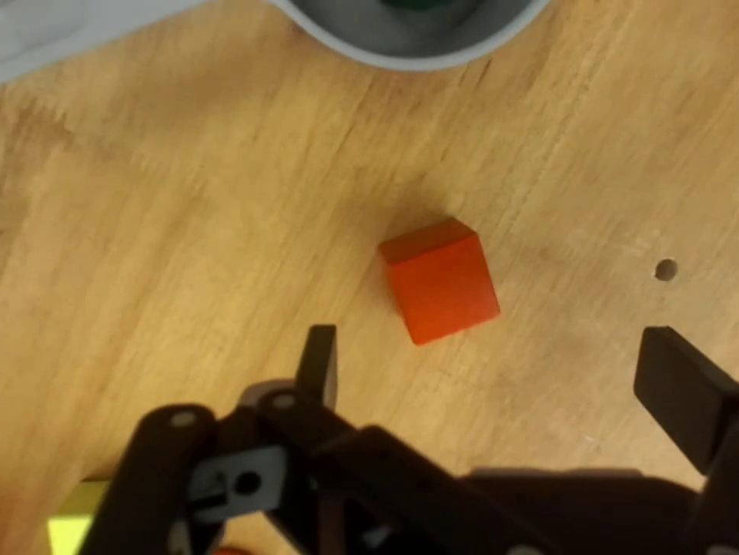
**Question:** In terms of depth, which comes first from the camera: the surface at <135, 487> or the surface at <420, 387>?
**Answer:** The surface at <135, 487>

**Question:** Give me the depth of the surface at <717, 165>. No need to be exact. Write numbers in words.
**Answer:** Twenty-two centimetres

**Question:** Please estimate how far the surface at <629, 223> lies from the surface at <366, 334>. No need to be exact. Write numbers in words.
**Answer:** Eleven centimetres

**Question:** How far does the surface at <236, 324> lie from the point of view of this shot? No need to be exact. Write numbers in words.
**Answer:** Twenty-two centimetres

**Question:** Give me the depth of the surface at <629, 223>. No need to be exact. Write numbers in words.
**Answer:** Twenty-two centimetres

